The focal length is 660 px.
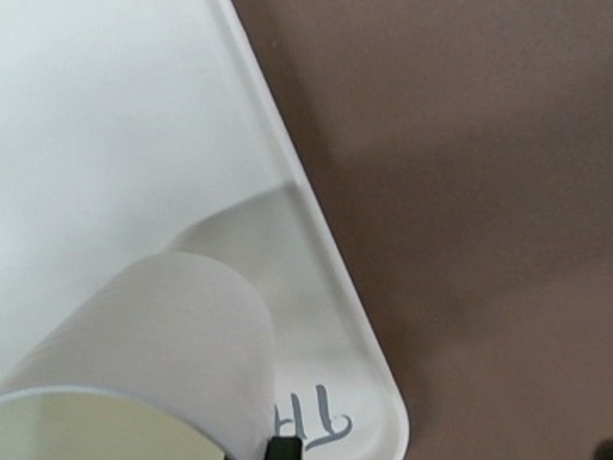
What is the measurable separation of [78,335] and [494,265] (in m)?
0.14

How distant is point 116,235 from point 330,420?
0.10 metres

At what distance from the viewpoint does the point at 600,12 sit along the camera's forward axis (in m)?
0.19

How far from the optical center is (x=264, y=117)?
0.21 m

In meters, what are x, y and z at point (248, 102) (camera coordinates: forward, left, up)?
(0.205, 0.018, 0.040)

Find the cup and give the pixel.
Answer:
(143, 357)

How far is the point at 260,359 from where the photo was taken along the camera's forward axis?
178mm

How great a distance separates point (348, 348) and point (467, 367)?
44mm

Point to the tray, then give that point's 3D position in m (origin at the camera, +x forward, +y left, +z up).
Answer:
(16, 128), at (0.217, 0.096, 0.034)

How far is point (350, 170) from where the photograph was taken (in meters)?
0.22

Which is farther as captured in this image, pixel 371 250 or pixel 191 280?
pixel 371 250

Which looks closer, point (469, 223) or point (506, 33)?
point (506, 33)

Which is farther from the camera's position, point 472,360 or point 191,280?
point 472,360

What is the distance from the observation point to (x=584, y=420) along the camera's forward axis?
239mm

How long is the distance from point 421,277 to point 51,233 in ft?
0.42

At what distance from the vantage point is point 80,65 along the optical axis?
0.21 metres

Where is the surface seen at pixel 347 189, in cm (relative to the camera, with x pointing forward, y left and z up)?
(21.8, -1.4, 1.3)

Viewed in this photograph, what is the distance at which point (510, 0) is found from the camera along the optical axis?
0.20m

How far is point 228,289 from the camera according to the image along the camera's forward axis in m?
0.19
